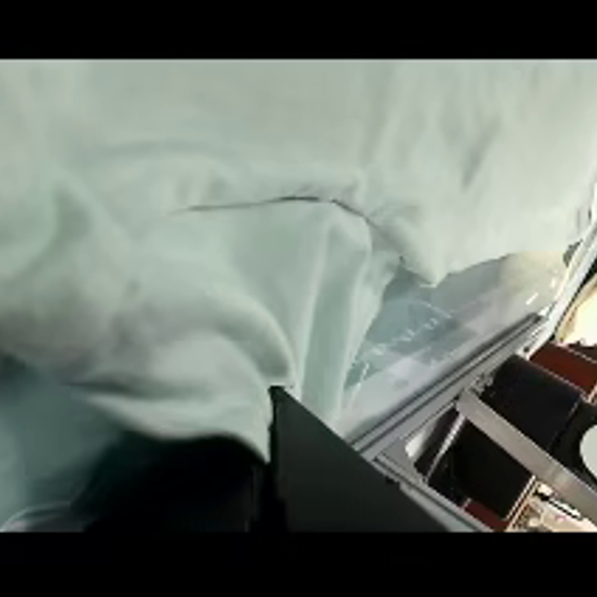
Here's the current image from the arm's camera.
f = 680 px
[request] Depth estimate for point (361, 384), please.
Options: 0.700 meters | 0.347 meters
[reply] 0.347 meters
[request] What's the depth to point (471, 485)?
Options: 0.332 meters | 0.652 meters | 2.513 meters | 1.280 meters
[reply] 0.652 meters
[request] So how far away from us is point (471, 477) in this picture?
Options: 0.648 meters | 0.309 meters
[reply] 0.648 meters
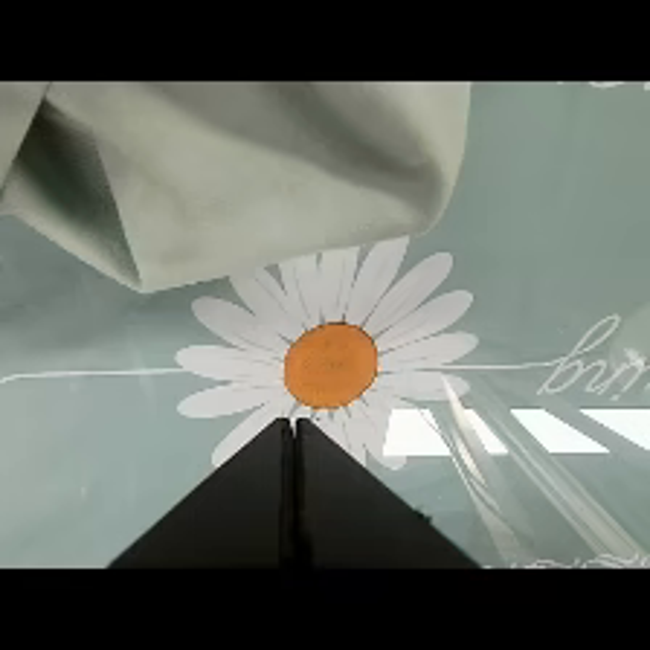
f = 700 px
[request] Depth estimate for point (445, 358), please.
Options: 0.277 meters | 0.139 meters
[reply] 0.277 meters
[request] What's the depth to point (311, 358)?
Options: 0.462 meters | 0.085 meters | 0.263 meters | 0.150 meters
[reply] 0.263 meters
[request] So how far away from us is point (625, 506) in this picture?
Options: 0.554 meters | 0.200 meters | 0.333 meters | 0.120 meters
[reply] 0.333 meters
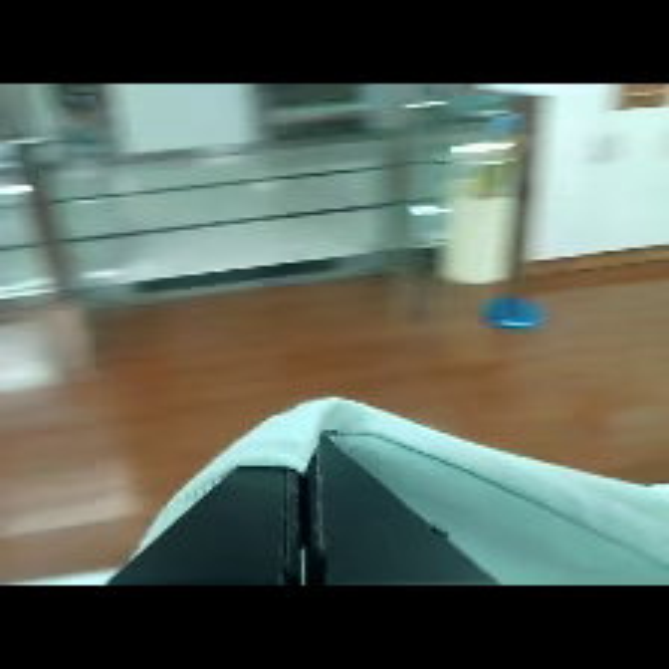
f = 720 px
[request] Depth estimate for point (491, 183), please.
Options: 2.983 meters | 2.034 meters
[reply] 2.034 meters
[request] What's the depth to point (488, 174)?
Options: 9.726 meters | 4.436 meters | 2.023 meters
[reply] 2.023 meters
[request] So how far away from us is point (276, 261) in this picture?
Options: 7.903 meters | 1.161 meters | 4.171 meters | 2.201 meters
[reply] 2.201 meters
